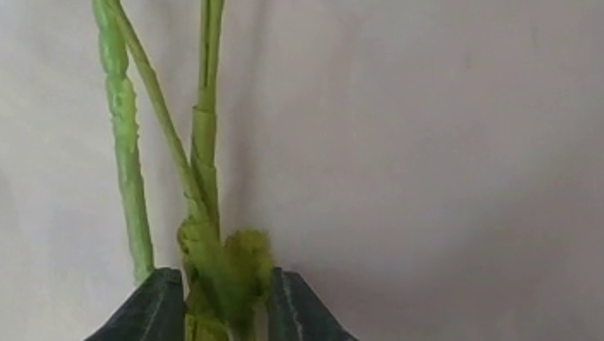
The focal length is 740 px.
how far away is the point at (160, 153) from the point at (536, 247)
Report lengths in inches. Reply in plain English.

The real-world distance between the point at (536, 247) and the point at (160, 153) is approximately 3.1 inches.

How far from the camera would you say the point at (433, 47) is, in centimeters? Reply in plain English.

The estimated depth of the point at (433, 47) from the camera is 14.2 centimeters.

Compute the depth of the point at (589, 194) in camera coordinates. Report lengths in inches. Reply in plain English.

The point at (589, 194) sits 5.3 inches from the camera.

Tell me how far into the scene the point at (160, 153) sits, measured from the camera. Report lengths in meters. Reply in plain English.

The distance from the camera to the point at (160, 153) is 0.159 meters.

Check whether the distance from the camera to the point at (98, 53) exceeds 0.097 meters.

Yes.

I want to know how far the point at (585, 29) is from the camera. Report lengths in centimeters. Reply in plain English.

In camera coordinates, the point at (585, 29) has a depth of 13.4 centimeters.

